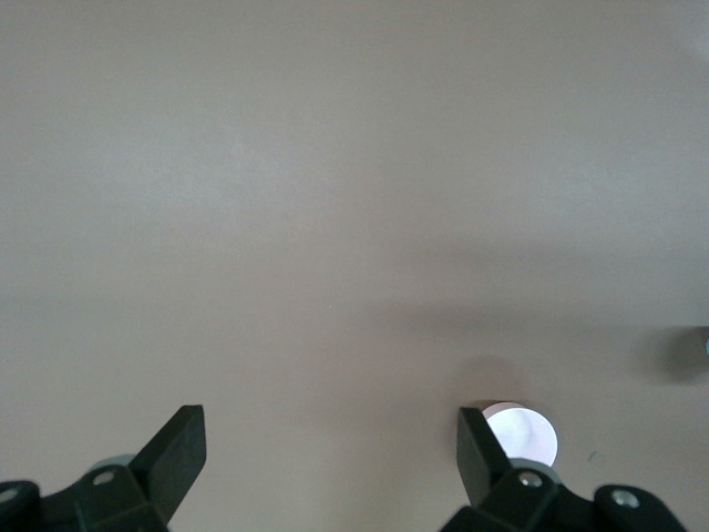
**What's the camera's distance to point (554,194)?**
Its depth is about 58.8 centimeters.

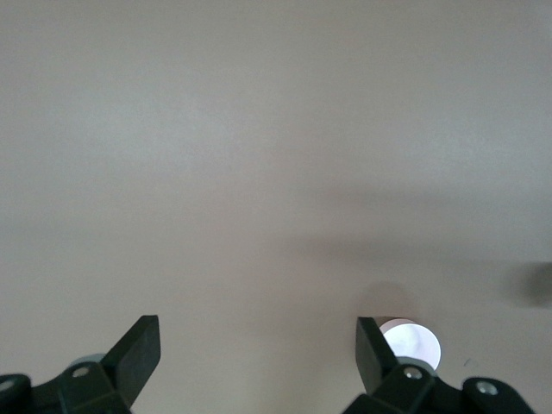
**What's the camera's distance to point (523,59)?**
Its depth is about 55.6 centimeters.

